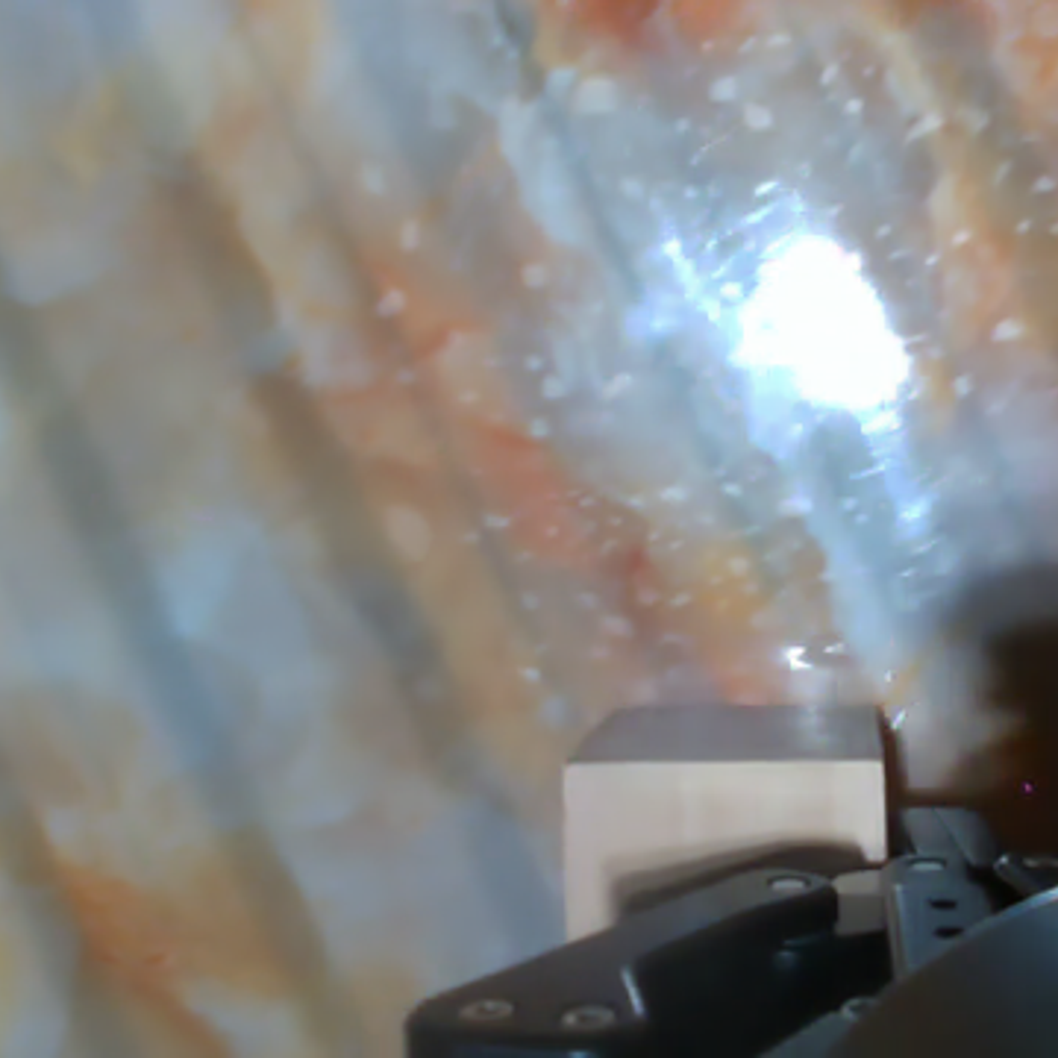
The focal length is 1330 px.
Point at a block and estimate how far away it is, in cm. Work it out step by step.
Pixel: (706, 783)
Endpoints: (566, 826), (885, 797)
Span in the image = sqrt((885 - 566)**2 + (826 - 797)**2) = 320 px
Physical span ~ 4.6 cm
Distance = focal length * physical span / span in the image = 1330 * 4.6 / 320 = 19.1 cm
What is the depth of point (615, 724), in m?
0.228
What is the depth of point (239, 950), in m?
0.259
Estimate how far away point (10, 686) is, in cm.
26.2
